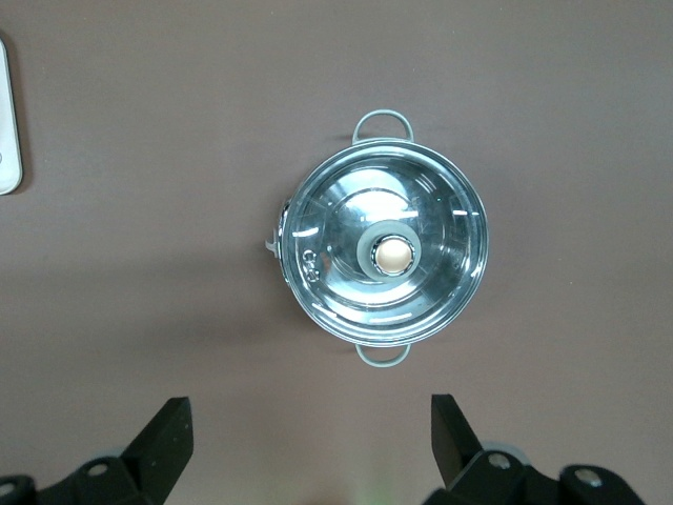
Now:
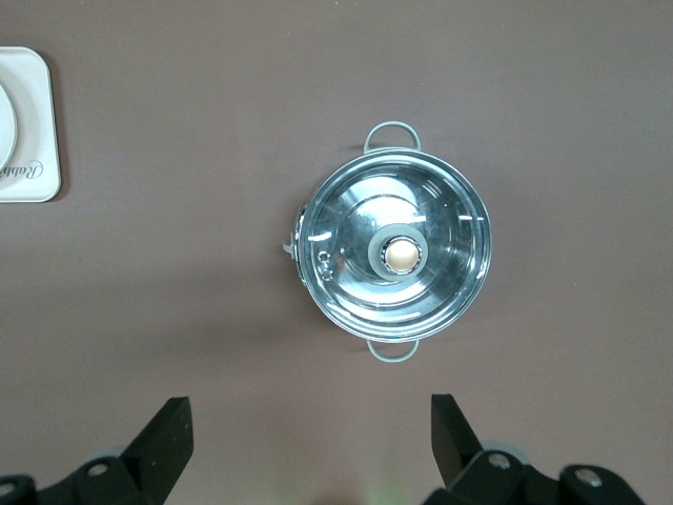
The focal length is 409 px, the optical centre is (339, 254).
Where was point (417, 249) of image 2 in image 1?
[410, 249]
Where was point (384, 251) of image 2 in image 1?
[374, 251]
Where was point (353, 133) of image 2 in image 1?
[341, 122]
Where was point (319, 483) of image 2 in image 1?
[305, 490]
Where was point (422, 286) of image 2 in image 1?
[413, 286]
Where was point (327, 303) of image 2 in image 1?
[313, 304]
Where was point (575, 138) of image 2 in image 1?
[575, 129]
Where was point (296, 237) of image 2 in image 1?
[279, 233]
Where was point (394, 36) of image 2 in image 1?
[386, 17]
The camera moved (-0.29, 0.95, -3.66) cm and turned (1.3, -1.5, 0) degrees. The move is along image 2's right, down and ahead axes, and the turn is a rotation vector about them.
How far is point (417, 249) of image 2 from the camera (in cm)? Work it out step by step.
In image 1: (410, 249)
Lens distortion: small
With the camera's turn undone = (410, 249) rotated by (-1.3, 1.5, 0) degrees = (421, 258)
Shift in y = 258 - 249 = 9 px, too small to triangulate
Depth by eye ~ 46.7 cm
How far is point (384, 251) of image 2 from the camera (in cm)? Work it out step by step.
In image 1: (374, 251)
Lens distortion: small
With the camera's turn undone = (374, 251) rotated by (-1.3, 1.5, 0) degrees = (385, 260)
Shift in y = 260 - 251 = 9 px, too small to triangulate
Depth by eye ~ 47.2 cm
